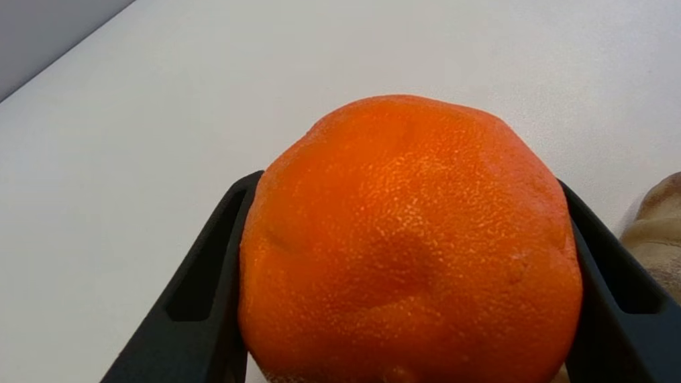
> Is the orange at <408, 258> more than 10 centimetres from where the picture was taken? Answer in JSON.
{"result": false}
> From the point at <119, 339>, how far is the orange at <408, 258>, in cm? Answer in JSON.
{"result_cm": 12}
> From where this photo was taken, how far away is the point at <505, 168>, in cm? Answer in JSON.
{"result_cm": 7}
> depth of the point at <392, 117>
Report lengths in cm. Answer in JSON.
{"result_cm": 8}
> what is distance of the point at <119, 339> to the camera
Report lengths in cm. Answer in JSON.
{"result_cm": 15}
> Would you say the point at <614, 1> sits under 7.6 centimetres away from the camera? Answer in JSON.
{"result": false}
